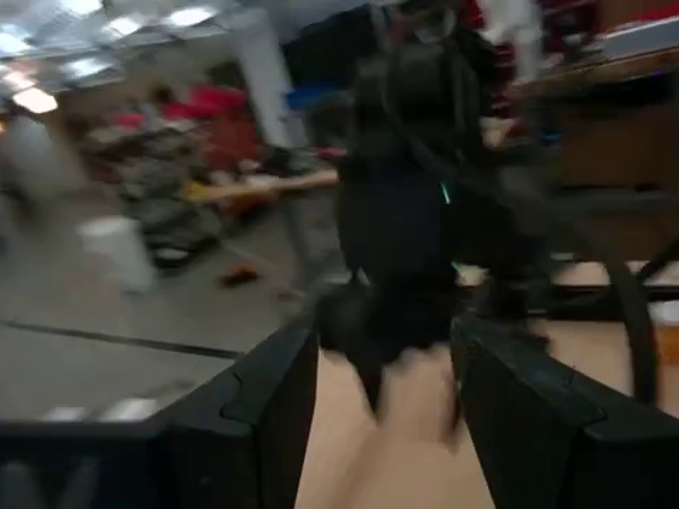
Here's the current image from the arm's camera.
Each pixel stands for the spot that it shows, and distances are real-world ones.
How far from the spot at [208, 226] is the spot at [28, 222]? Reply in plain English. -> Looks like 8.0 feet.
How far from the spot at [597, 311] is the spot at [433, 471]? Reply in plain English. -> Looks like 1.1 feet.
How far from the spot at [92, 308] is the spot at [637, 156]? Reply in plain English. -> Looks like 13.1 feet.
